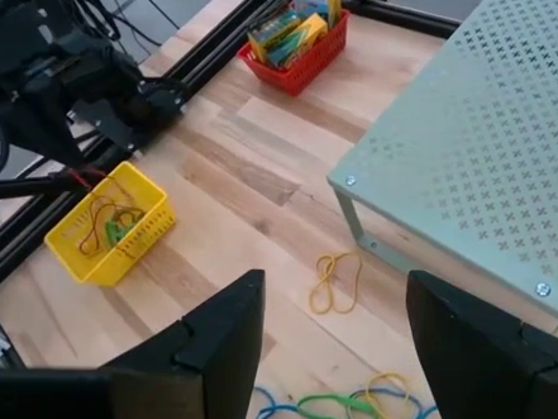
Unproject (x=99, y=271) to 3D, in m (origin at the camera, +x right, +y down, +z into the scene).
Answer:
(-0.220, 0.076, 0.512)

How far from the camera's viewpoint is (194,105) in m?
0.701

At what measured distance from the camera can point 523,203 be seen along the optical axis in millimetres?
303

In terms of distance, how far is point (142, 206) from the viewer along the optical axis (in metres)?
0.607

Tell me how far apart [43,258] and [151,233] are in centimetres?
20.1

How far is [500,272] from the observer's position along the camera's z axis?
283 millimetres

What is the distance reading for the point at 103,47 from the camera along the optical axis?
564 millimetres

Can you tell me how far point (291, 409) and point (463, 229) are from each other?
0.247m

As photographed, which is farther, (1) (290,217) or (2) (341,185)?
(1) (290,217)

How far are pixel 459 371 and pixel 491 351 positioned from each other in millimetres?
13

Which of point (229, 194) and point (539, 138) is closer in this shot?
point (539, 138)

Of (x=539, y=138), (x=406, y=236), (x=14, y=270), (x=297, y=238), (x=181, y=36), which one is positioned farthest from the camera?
(x=181, y=36)

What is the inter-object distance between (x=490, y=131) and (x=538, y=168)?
5.2 cm

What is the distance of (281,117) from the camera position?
626mm

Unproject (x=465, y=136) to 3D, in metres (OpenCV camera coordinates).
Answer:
(0.162, -0.064, 0.350)

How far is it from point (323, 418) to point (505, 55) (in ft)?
1.285

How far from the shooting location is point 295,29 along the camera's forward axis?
589mm

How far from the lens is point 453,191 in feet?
1.069

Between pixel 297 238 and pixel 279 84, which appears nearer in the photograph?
pixel 297 238

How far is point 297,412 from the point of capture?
0.405 metres

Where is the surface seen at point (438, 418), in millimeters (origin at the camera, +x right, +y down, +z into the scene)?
(147, 192, 365)

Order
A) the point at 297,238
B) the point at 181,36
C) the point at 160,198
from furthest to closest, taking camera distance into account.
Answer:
1. the point at 181,36
2. the point at 160,198
3. the point at 297,238

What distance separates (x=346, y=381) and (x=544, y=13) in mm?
414
